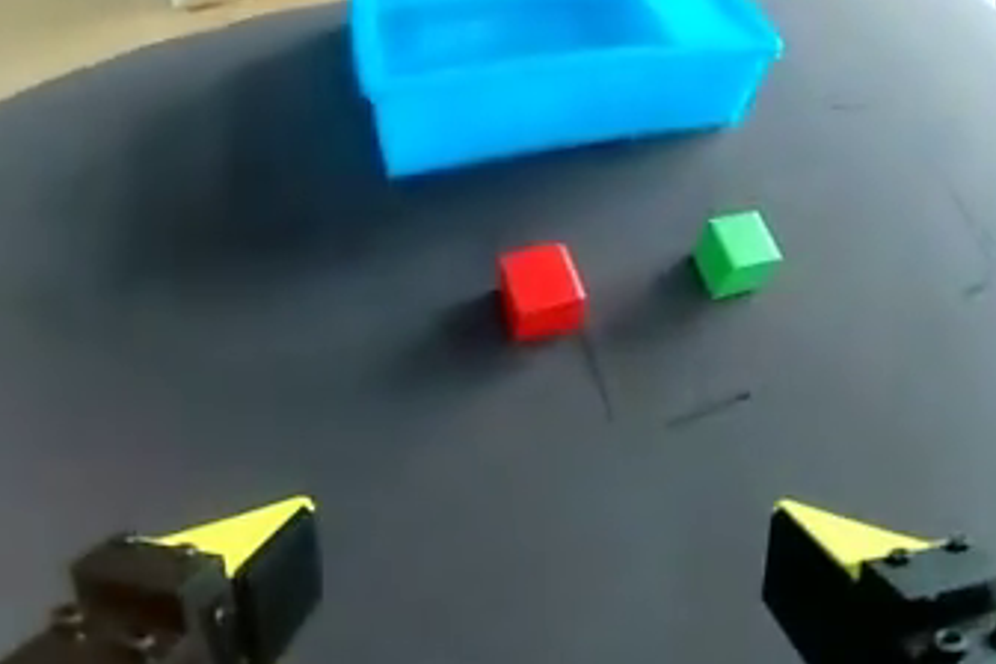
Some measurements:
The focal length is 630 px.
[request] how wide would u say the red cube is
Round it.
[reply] 0.04 m
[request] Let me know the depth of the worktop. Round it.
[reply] 0.27 m
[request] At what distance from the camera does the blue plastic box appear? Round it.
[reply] 0.31 m
